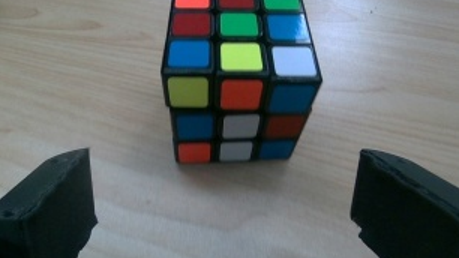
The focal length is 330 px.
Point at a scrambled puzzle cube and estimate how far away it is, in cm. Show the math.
Location: (242, 77)
Opposite edges: (162, 75), (320, 75)
Apparent size = 320 - 162 = 158 px
Physical size ~ 5.4 cm
Depth = focal length * physical size / apparent size = 330 * 5.4 / 158 = 11.3 cm
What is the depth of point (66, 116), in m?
0.177
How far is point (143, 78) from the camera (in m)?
0.191
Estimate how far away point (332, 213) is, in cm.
14.2
